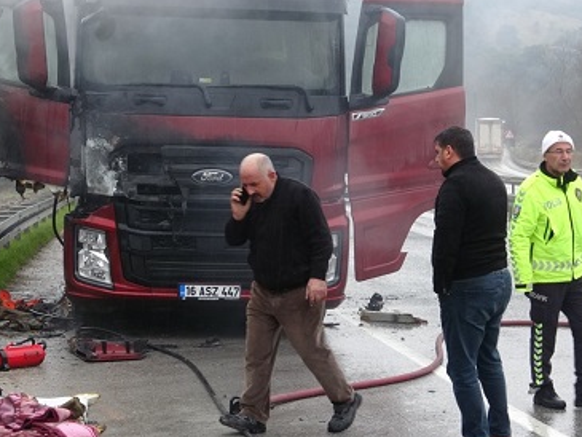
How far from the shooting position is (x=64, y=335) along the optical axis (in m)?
11.8

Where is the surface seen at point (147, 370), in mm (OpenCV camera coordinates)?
(-1100, 1167, 10023)

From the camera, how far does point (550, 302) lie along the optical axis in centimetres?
860

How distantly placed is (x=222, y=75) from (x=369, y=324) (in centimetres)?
316

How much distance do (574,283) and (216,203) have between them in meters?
3.37

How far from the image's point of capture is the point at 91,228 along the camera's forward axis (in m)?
11.1

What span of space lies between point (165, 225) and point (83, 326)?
1901mm

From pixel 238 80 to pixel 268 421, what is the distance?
3.83 m

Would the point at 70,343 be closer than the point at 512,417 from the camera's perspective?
No

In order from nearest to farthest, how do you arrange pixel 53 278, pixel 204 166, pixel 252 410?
pixel 252 410 → pixel 204 166 → pixel 53 278

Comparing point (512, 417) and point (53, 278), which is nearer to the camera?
point (512, 417)

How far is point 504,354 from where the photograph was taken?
1072 cm

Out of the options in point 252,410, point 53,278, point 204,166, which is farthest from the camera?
point 53,278

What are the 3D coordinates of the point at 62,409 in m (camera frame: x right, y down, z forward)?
(-1.29, 1.08, 7.41)

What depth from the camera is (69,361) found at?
10452 mm

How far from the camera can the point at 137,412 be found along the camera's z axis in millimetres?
8343

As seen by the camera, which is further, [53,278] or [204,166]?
[53,278]

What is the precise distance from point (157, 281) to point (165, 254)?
0.79 feet

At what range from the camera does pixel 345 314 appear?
13590 mm

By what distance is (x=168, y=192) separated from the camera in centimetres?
1090

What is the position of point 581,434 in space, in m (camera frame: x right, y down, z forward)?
(1.69, 1.26, 7.64)

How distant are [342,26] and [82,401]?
4.48 metres

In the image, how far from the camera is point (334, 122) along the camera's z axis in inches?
438
